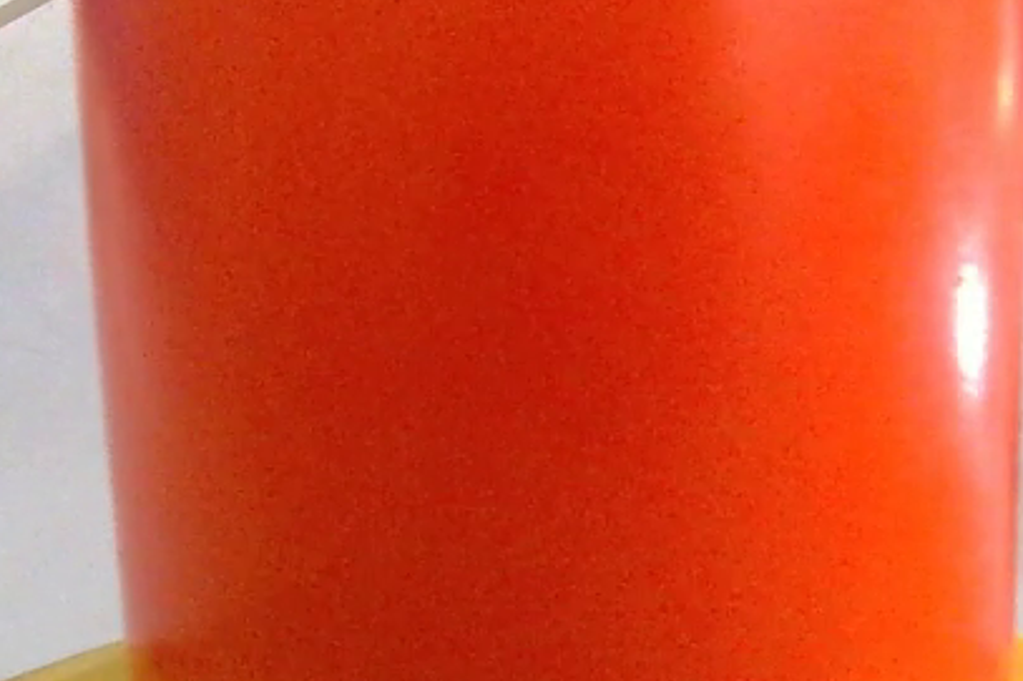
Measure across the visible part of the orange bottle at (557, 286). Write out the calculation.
True span ~ 5.1 cm
Edge pixels: (99, 286), (1019, 286)
Span in the image = 1019 - 99 = 920 px
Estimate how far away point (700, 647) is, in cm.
5.0
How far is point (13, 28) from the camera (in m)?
0.637
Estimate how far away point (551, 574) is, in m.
0.049
